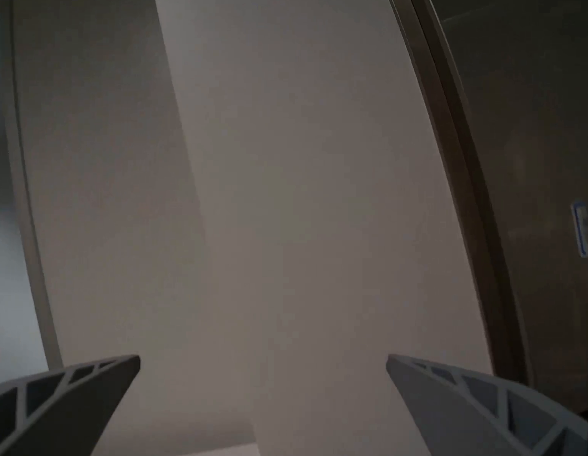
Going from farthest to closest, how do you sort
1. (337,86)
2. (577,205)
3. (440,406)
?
(337,86), (577,205), (440,406)

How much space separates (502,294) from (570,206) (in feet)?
0.370

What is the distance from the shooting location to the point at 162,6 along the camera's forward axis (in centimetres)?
46.6

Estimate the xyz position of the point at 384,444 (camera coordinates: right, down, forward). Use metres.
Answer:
(0.106, 0.244, 0.399)

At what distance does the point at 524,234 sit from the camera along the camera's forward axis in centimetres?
36.6

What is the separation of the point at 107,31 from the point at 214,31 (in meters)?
0.455

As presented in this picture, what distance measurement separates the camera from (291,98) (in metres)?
0.442

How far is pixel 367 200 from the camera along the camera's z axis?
426 mm

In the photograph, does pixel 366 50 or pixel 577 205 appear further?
pixel 366 50

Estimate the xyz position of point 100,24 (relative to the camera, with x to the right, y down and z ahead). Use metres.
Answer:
(-0.413, -0.450, 0.752)

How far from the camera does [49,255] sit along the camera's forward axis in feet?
2.336

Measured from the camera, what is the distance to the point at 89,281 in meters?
0.701

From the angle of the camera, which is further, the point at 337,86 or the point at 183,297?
the point at 183,297

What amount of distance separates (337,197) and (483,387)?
35.2cm

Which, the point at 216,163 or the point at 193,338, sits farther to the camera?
the point at 193,338

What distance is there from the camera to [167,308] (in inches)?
27.04

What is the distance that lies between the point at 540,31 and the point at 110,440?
95.7 centimetres

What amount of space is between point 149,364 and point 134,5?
75.2 cm

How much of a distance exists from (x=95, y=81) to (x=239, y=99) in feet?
1.586

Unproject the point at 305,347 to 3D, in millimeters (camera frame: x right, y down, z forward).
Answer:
(15, 135, 413)

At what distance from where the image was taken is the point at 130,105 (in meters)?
0.730

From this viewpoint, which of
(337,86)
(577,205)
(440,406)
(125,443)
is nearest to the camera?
(440,406)

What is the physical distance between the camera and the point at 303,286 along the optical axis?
0.420 metres
